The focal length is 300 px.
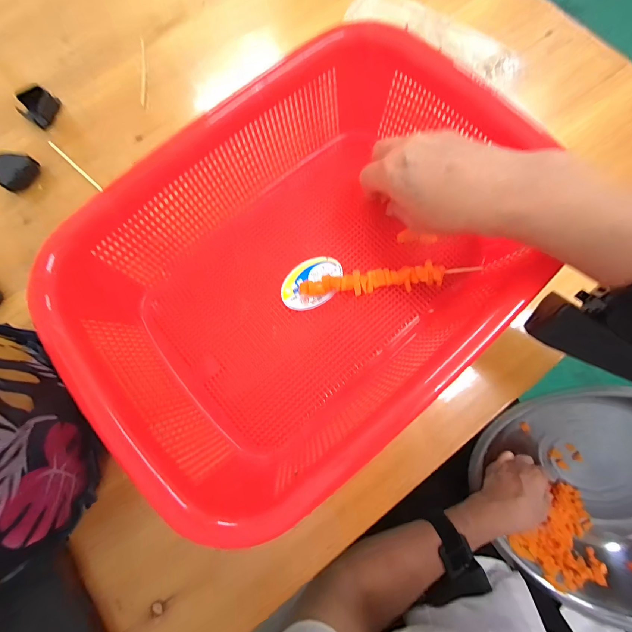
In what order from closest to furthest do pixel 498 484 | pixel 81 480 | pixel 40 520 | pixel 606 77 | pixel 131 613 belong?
1. pixel 40 520
2. pixel 81 480
3. pixel 131 613
4. pixel 606 77
5. pixel 498 484

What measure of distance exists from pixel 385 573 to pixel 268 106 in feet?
1.519

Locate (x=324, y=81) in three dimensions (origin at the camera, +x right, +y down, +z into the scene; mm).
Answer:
(7, -194, 248)

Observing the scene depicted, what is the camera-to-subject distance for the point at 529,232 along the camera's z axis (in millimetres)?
158

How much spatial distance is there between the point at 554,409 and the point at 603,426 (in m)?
0.056

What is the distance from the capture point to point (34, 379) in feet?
0.639

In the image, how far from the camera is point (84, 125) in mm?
324

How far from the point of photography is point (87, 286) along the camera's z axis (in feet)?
0.712

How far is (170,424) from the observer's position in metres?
0.210

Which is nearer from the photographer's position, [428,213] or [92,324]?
[428,213]

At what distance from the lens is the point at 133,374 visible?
0.218 metres

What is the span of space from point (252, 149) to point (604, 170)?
361 mm

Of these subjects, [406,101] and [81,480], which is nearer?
[81,480]

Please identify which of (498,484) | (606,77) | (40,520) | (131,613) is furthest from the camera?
(498,484)

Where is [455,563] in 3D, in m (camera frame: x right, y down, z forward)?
(0.168, 0.297, 0.359)

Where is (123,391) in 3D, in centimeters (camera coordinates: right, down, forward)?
(-12.8, 5.0, 19.8)

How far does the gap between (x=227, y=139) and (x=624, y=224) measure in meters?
0.248

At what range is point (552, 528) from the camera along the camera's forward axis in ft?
1.356

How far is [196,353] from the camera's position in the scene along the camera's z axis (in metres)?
0.258

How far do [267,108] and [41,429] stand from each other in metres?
0.271

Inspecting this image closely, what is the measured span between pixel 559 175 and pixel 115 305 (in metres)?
0.303

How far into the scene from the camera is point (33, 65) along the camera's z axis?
1.135ft

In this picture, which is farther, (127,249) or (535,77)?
(535,77)
